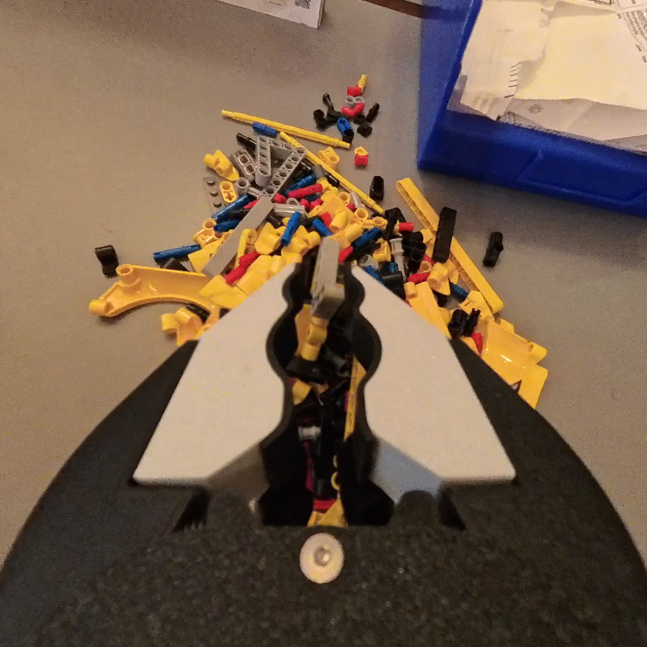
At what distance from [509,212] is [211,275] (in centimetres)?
20.2

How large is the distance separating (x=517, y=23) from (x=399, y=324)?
259 millimetres

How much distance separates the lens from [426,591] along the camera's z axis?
4.8cm

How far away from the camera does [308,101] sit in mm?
254

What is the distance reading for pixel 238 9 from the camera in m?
0.279

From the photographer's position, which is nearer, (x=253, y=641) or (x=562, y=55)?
(x=253, y=641)

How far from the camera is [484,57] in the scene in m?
0.205

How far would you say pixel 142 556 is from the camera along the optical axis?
0.170 ft

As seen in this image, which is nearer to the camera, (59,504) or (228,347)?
(59,504)

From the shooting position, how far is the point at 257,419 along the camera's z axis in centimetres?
7.5

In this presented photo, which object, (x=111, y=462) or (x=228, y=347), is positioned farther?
(x=228, y=347)

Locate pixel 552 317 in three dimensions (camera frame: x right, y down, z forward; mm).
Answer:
(140, -4, 220)

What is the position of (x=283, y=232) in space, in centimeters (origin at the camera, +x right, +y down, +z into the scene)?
(-2.0, -4.7, 18.4)

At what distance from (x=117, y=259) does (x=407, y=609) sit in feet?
0.656

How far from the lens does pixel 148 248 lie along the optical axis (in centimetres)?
19.8

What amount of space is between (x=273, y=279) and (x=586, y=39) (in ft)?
0.912

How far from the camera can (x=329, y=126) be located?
0.815ft

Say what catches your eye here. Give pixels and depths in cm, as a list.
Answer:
- light grey beam [324,291]: 15.2 cm
- blue bin [553,163]: 20.4 cm
